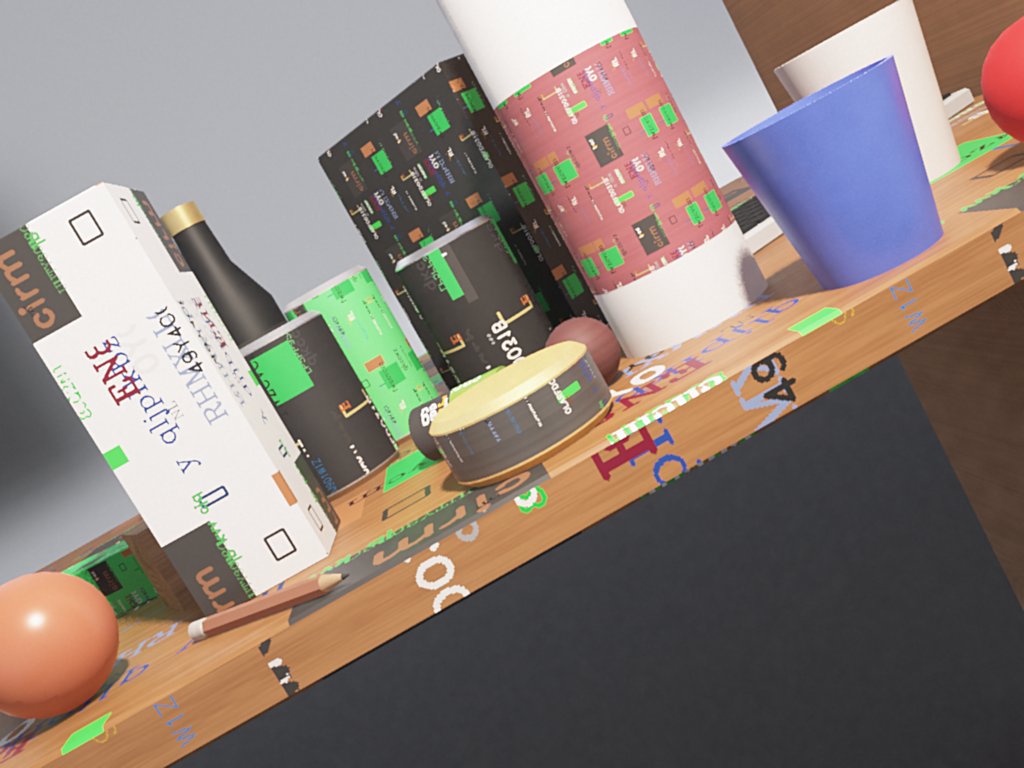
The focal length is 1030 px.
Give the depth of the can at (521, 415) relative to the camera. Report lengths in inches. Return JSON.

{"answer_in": 17.8}

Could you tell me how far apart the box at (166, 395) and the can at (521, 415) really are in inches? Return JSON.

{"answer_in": 6.8}

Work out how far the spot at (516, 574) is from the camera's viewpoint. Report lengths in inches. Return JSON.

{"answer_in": 126.4}

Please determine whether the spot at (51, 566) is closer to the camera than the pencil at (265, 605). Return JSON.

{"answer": false}

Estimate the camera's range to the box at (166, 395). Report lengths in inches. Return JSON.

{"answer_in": 19.3}

